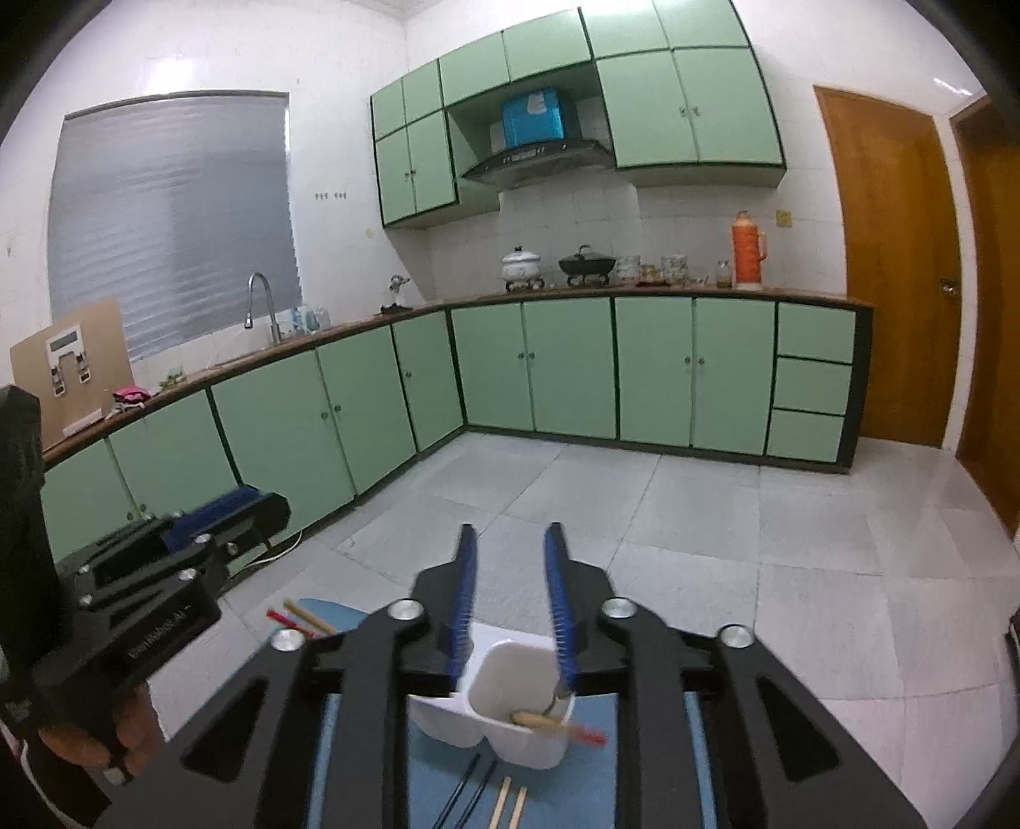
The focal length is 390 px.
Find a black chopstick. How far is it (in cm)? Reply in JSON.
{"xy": [476, 758], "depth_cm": 26.8}
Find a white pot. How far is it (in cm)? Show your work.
Location: (522, 263)
Endpoints: (501, 264), (540, 260)
Span in the image = sqrt((540 - 501)^2 + (264 - 260)^2) = 39 px
True span: about 21.5 cm
Depth = focal length * true span / span in the image = 390 * 21.5 / 39 = 215.0 cm
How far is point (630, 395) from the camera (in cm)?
180.0
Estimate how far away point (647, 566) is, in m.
1.153
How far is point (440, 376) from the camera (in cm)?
216.2
